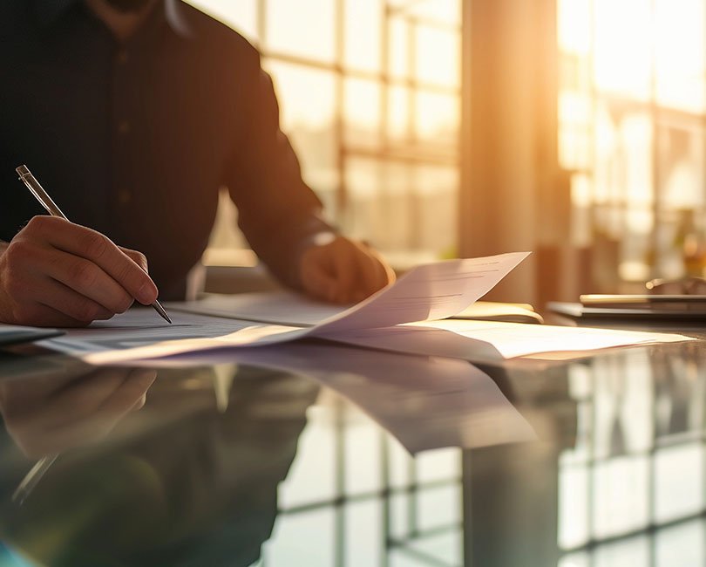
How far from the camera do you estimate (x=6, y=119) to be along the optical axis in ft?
3.81

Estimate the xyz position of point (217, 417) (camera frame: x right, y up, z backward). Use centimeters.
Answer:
(-5, -5, -23)

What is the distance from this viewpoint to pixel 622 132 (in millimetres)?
4258

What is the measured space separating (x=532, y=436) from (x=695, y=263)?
3.67m

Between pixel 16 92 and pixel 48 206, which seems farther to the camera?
pixel 16 92

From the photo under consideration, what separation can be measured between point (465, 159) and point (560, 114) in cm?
66

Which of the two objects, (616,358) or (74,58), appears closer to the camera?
(616,358)

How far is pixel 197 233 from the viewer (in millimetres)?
1420

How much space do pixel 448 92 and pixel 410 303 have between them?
3.50 meters

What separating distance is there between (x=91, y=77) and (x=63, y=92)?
6 cm

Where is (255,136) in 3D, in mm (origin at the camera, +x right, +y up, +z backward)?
(-222, 336, -1483)

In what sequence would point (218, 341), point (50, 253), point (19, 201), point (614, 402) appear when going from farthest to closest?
point (19, 201)
point (50, 253)
point (218, 341)
point (614, 402)

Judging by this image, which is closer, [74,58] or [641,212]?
[74,58]

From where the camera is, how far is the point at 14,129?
1167 millimetres

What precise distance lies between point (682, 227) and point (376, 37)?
2.51 meters

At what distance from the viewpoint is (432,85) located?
3.62 m

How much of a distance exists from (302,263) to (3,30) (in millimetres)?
739

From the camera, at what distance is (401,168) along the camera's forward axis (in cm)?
343

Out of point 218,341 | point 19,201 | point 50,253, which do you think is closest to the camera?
point 218,341

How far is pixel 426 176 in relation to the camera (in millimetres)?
3598

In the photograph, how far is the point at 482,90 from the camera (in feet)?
12.4

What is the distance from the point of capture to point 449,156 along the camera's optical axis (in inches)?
146

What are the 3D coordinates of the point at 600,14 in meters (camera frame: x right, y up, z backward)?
(1.55, 1.69, -4.06)
